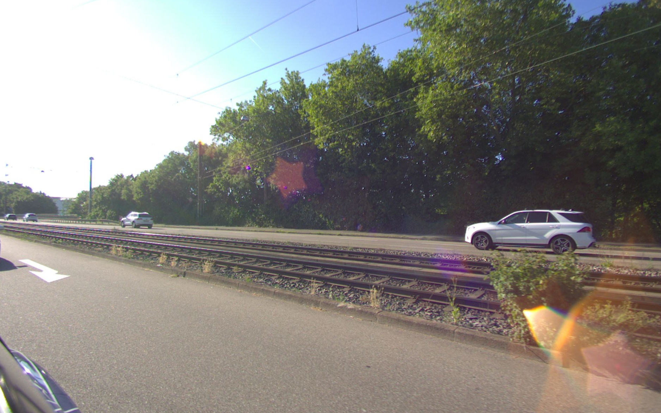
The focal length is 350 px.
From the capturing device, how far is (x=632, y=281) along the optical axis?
7.74 metres

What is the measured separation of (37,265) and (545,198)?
83.8 ft

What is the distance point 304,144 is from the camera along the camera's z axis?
112ft

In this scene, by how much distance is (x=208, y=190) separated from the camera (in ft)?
146

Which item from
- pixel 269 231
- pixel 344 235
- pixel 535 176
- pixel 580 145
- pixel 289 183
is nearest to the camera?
pixel 580 145

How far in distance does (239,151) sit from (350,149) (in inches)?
530

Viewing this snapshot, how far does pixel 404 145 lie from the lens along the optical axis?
2743 cm

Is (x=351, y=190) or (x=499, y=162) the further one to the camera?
(x=351, y=190)

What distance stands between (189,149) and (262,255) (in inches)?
1833

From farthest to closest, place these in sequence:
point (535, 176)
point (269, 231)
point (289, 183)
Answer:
point (289, 183), point (269, 231), point (535, 176)

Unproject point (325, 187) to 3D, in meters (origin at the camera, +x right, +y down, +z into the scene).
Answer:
(-0.54, -1.71, 33.14)

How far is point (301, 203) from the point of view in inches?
1409

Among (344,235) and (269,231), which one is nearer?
(344,235)

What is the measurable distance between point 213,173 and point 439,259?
130 feet

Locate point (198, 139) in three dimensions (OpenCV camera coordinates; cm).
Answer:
(-1791, -875, 4715)

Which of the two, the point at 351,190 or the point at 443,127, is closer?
the point at 443,127

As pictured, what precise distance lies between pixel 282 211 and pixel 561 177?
24.5 metres

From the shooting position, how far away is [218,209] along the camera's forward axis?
4435cm

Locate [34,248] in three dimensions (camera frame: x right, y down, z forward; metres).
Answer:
(-12.76, 1.77, 14.88)

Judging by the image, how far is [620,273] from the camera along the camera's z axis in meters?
8.53

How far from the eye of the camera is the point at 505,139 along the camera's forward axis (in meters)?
26.6

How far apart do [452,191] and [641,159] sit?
10.8 meters

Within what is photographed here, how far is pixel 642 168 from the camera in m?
19.6
